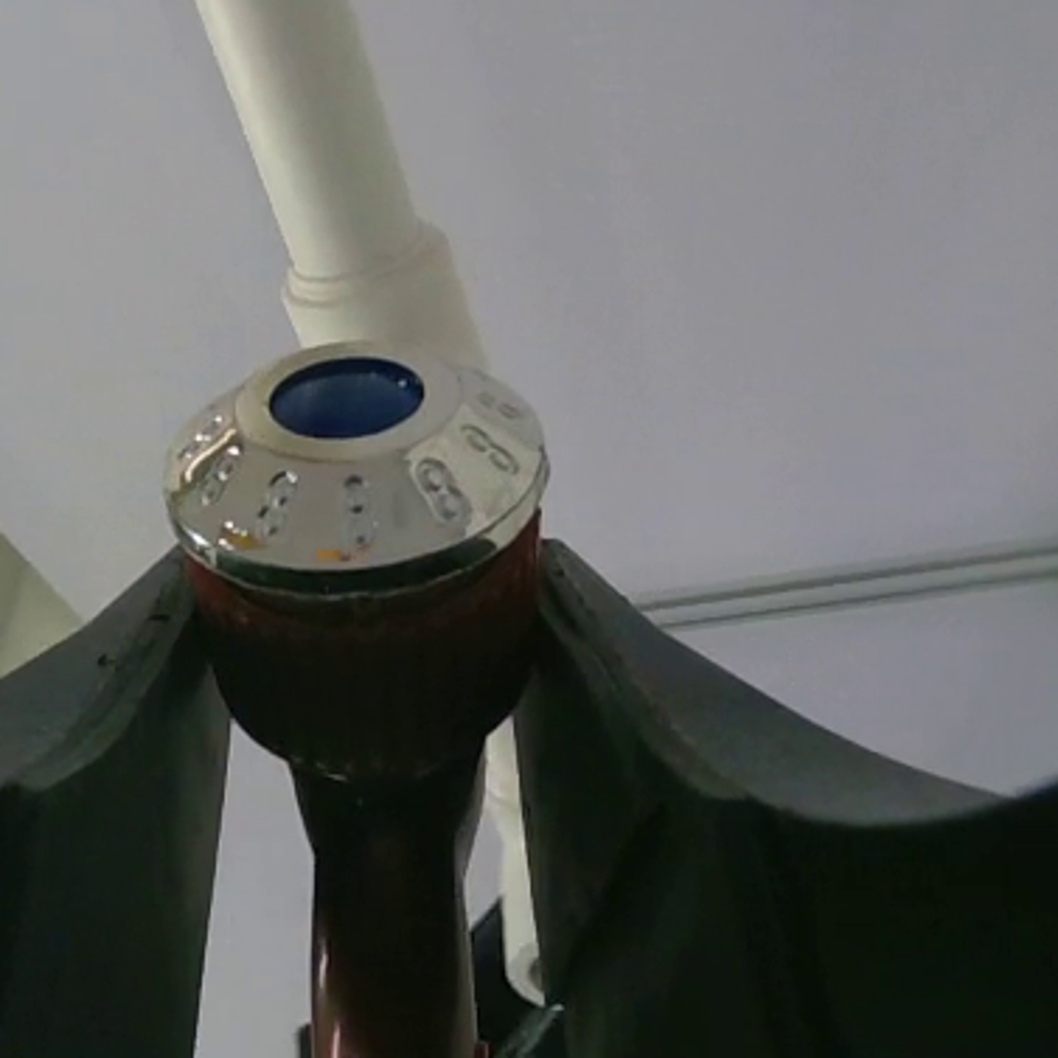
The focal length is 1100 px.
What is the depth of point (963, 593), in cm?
94.5
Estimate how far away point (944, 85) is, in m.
0.619
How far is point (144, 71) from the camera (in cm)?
63.4
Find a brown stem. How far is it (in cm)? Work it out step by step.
Pixel: (394, 1020)
Opposite edges: (313, 932), (465, 923)
Size in the image = √((465 − 313)² + (932 − 923)²) = 152 px
Physical size ≈ 1.8 cm
Depth = focal length × physical size ÷ size in the image = 1100 × 1.8 ÷ 152 = 13.0 cm
